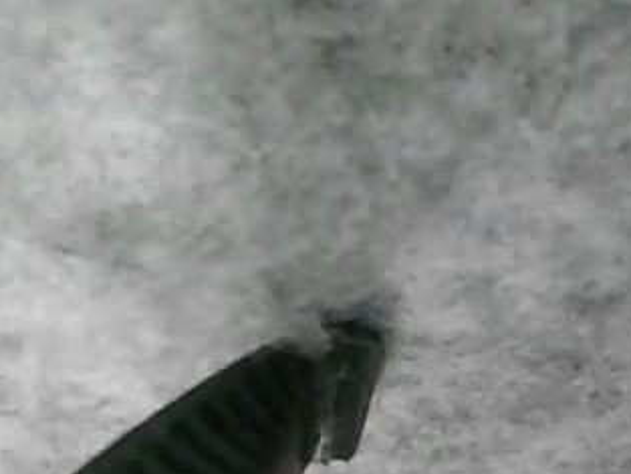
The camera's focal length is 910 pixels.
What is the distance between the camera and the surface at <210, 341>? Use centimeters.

around 13.7 centimeters

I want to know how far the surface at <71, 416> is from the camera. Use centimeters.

around 15.1 centimeters

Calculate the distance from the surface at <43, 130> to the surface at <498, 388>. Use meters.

around 0.074 meters

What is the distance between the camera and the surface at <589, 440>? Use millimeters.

around 143 millimeters

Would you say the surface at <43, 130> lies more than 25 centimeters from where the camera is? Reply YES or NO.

NO

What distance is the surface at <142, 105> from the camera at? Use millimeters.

around 110 millimeters

